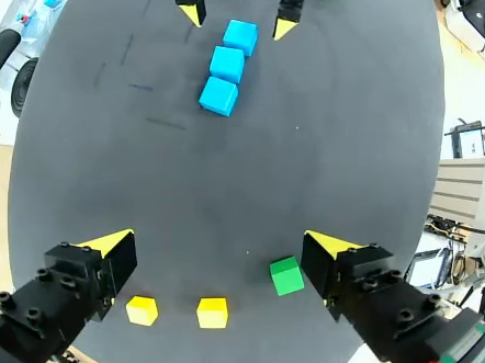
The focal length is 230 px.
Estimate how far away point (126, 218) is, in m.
0.269
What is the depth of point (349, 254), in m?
0.072
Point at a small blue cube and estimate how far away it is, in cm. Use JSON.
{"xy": [218, 98], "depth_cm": 23.1}
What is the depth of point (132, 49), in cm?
28.2
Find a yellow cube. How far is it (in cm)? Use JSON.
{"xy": [213, 314], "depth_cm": 21.3}
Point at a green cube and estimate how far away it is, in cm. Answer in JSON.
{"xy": [286, 275], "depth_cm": 20.7}
